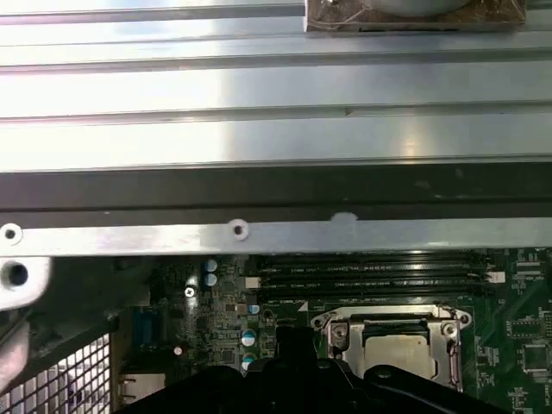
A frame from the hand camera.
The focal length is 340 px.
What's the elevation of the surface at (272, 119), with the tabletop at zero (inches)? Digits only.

0.0

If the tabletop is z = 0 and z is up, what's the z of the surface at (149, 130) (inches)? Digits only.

0.0

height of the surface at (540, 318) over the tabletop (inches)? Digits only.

1.4

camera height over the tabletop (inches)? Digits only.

10.0

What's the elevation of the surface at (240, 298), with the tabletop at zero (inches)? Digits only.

1.3

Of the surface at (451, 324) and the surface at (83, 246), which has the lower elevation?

surface at (451, 324)

